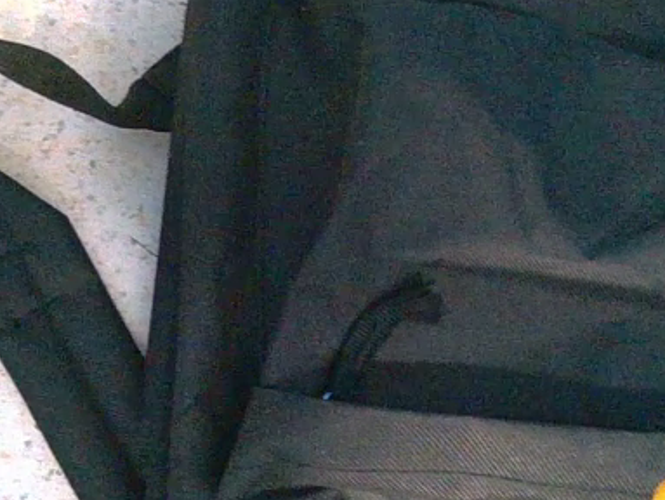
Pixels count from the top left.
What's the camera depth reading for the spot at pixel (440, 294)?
Approx. 22.1 cm
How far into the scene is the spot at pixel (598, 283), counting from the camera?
Approx. 22.3 cm
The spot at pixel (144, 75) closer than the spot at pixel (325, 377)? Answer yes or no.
No
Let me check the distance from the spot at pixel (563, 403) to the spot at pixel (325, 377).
Approx. 7.8 cm
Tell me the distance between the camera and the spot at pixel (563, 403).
Approx. 22.2 cm
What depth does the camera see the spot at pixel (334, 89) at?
Approx. 23.8 cm
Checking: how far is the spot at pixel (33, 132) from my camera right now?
Approx. 26.4 cm
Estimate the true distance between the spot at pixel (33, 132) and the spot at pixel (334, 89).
Approx. 12.2 cm
